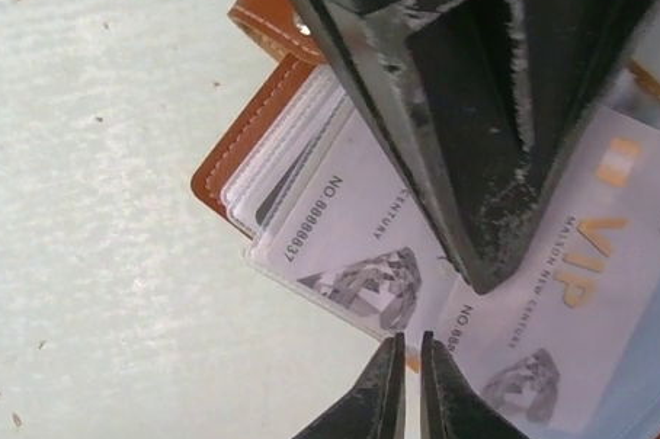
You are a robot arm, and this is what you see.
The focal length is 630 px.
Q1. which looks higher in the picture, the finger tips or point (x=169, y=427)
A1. the finger tips

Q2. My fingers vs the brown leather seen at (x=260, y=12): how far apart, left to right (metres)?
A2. left 0.036

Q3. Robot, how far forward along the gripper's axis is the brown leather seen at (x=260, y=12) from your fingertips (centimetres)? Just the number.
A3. 6.2

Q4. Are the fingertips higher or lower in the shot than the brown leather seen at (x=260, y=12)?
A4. lower

